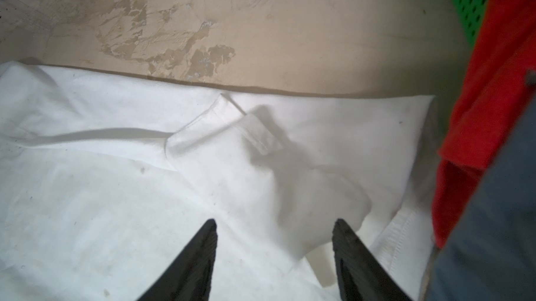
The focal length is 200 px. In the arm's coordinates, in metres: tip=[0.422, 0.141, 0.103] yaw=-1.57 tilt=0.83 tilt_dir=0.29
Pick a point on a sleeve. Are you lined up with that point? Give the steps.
Sleeve: at (224, 131)
Spot straight below the gripper: (302, 217)
Gap right in the image ≈ -0.065 m
Gap up in the image ≈ 0.070 m
Image right, in the arm's axes = (cos(yaw), sin(yaw)) = (cos(-1.57), sin(-1.57)) = (0.001, -1.000)
Image up, in the arm's axes = (-sin(yaw), cos(yaw)) = (1.000, 0.001)
Move = gap right × image right + gap up × image up = -0.065 × (0.001, -1.000) + 0.070 × (1.000, 0.001) = (0.070, 0.065) m
Goal = tip + move = (0.422, 0.141) + (0.070, 0.065) = (0.492, 0.206) m
Length of the move = √(0.070² + 0.065²) = 0.096 m
Lined up (within 0.02 m)? 0.096 ≥ 0.02, so no
